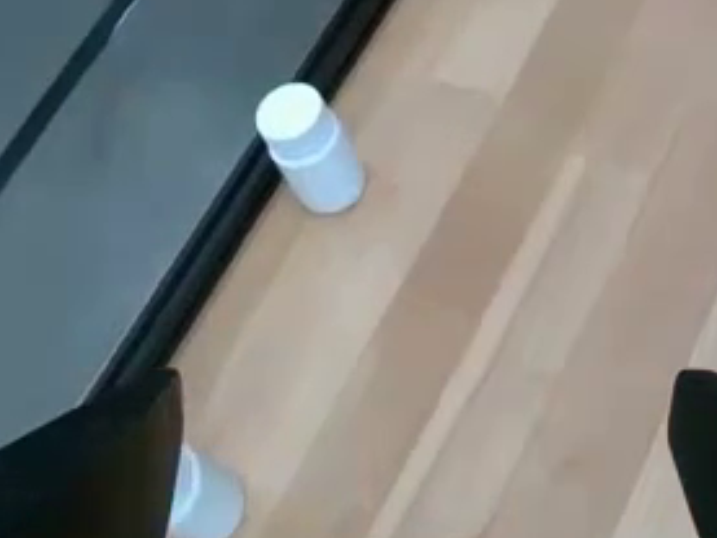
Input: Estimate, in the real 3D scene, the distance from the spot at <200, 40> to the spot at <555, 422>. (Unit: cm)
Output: 164.1
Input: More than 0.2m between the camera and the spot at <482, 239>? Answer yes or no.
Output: yes
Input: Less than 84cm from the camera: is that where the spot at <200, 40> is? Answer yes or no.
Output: no
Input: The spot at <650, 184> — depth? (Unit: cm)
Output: 42.5
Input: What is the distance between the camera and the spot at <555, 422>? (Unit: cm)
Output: 38.4
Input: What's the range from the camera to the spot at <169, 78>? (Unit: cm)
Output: 182.5
